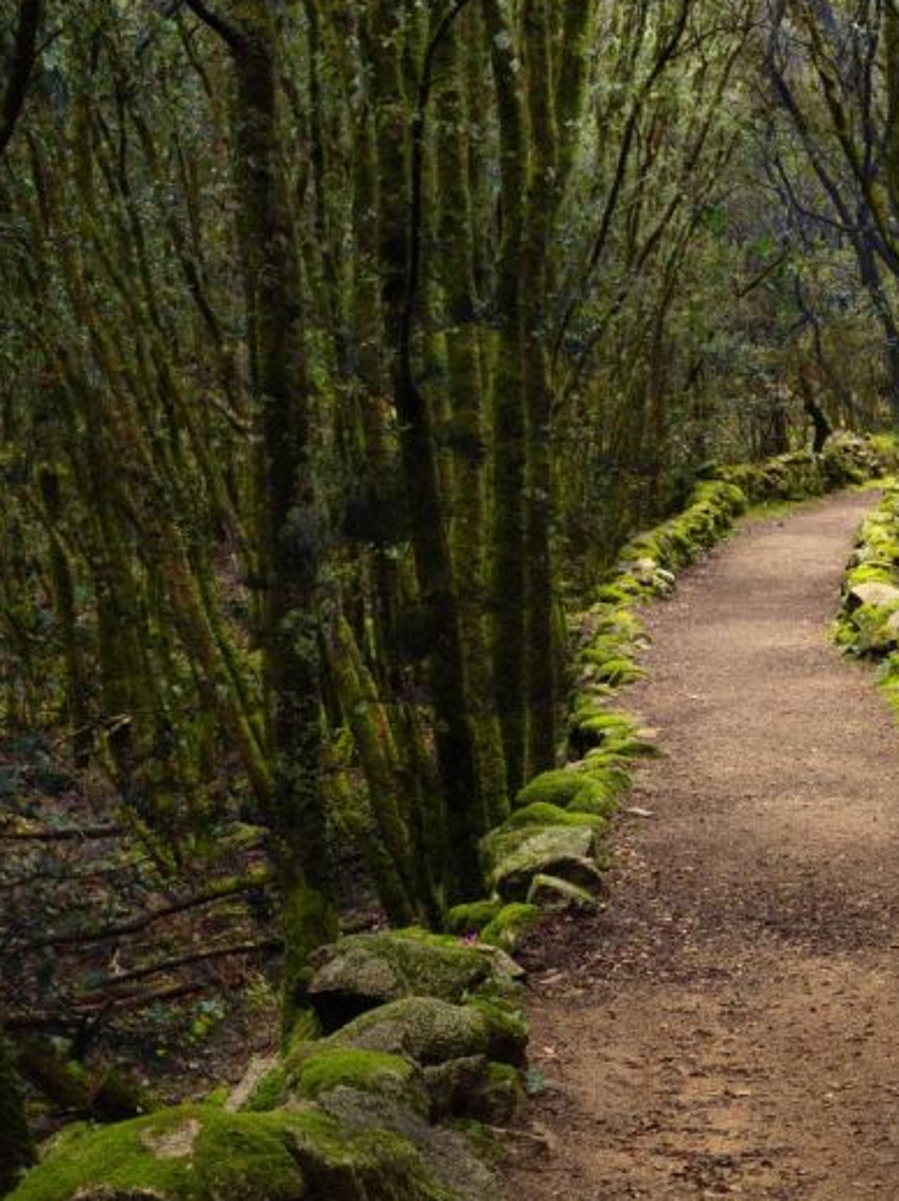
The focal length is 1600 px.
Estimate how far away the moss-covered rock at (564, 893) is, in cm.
785.2
